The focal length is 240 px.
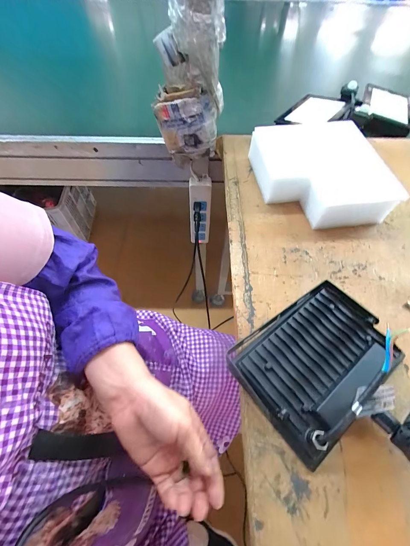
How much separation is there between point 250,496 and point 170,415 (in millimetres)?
110

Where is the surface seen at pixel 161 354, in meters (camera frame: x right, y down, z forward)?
(-0.076, 0.142, 0.426)

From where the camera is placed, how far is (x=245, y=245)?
0.395m

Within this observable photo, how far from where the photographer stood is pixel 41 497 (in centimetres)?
23.4

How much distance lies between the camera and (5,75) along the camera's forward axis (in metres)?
0.621

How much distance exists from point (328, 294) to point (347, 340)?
0.205 ft

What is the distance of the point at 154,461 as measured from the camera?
0.251m

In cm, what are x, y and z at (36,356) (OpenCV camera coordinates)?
(-15.5, 7.7, 22.5)

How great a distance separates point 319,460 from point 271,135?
0.524 m

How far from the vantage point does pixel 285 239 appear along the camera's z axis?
0.401m

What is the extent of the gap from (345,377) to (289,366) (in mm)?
59

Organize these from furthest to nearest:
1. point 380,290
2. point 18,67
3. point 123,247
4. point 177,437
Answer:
1. point 123,247
2. point 18,67
3. point 380,290
4. point 177,437

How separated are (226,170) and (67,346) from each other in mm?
425

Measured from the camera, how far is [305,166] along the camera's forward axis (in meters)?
0.580

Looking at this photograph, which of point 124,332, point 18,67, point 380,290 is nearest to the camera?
point 124,332

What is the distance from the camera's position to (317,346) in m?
0.296

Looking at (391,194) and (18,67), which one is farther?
(18,67)

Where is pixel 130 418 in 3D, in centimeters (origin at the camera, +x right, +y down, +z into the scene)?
(-7.5, 14.5, 24.3)

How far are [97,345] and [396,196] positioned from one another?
469mm

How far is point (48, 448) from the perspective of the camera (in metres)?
0.239

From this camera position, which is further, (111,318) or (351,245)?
(351,245)

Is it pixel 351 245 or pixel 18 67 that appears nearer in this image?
pixel 351 245

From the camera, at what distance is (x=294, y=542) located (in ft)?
0.725
